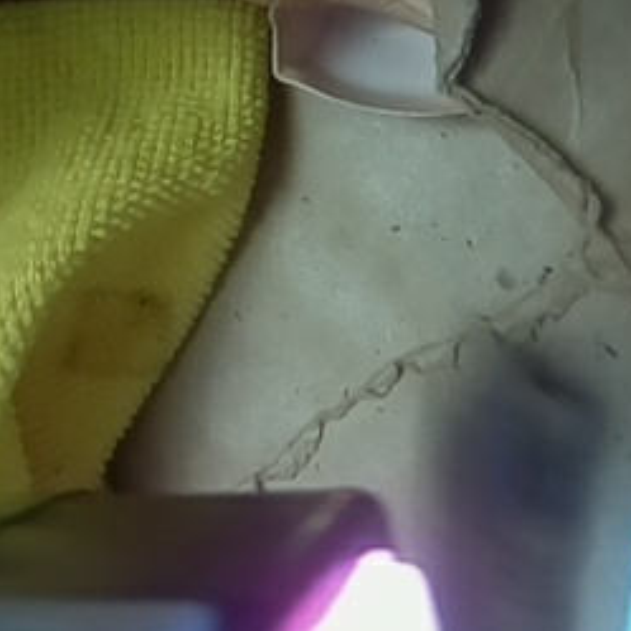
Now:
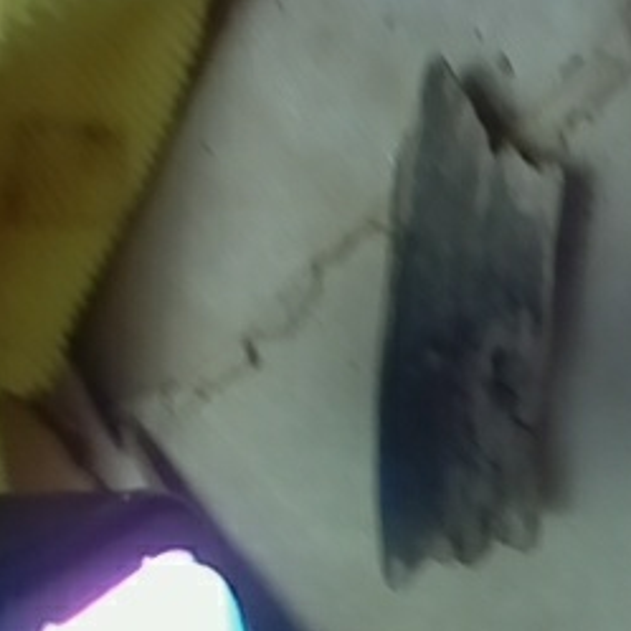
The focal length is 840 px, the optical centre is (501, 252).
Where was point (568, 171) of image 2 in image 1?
[538, 357]
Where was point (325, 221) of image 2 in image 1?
[331, 386]
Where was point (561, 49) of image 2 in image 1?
[534, 262]
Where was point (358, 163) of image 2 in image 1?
[362, 340]
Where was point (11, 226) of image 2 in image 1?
[71, 375]
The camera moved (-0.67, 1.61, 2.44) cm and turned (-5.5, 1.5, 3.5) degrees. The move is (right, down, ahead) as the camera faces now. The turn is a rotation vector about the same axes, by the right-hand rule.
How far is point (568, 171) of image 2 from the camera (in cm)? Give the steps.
In image 1: (538, 357)
Lens distortion: small
Without the rotation = (538, 357) rotated by (5.5, -1.5, -3.5) degrees = (520, 274)
Shift in y = 274 - 171 = 103 px
Pixels from centre = 274 - 252 = 22 px
Depth = (focal length * move down - pixels from centre * move ahead) / shift = (840 * 1.61 - 22 * 2.44) / 103 = (1352.4 - 53.68) / 103 = 1298.72 / 103 = 12.6 cm
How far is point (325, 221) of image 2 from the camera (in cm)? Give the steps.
In image 1: (331, 386)
Lens distortion: small
Without the rotation = (331, 386) rotated by (5.5, -1.5, -3.5) degrees = (316, 316)
Shift in y = 316 - 221 = 95 px
Pixels from centre = 316 - 252 = 64 px
Depth = (focal length * move down - pixels from centre * move ahead) / shift = (840 * 1.61 - 64 * 2.44) / 95 = (1352.4 - 156.16) / 95 = 1196.24 / 95 = 12.6 cm
